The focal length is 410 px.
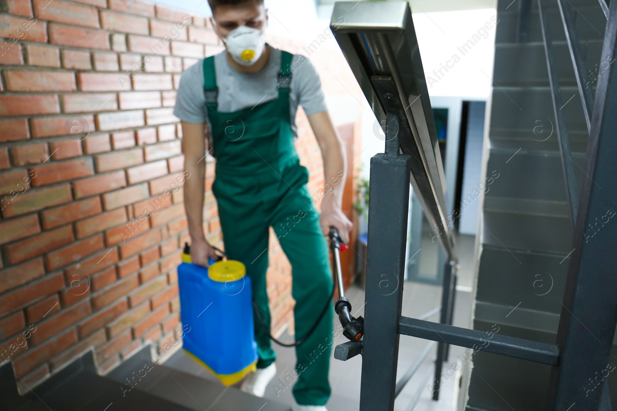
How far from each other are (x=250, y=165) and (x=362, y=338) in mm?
1010

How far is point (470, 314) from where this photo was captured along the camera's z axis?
128cm

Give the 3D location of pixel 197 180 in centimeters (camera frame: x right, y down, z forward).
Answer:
(-41, -9, 150)

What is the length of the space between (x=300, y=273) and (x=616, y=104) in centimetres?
113

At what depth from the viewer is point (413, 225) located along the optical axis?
443 centimetres

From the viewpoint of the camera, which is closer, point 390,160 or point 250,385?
point 390,160

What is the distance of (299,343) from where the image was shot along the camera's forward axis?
141cm

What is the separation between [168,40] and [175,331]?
1.37 meters

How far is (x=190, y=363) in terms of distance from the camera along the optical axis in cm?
191

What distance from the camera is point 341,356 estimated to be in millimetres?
560

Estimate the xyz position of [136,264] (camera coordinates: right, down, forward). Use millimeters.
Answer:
(-734, 254, 1740)

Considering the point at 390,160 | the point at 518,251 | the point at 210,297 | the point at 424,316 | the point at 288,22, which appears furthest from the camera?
the point at 288,22

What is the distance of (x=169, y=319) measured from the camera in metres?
1.97

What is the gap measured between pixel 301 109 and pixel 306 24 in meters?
0.66

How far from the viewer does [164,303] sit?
193 centimetres

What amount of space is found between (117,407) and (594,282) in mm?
1393

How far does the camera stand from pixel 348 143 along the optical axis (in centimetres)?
397

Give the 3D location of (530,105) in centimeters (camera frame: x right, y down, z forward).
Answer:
(77, -35, 142)

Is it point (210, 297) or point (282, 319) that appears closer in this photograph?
point (210, 297)

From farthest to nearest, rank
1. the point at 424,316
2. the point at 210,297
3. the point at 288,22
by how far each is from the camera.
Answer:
1. the point at 288,22
2. the point at 424,316
3. the point at 210,297

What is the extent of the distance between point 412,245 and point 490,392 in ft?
11.6

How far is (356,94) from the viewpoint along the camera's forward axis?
13.2 feet

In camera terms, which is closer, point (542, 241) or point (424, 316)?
point (542, 241)
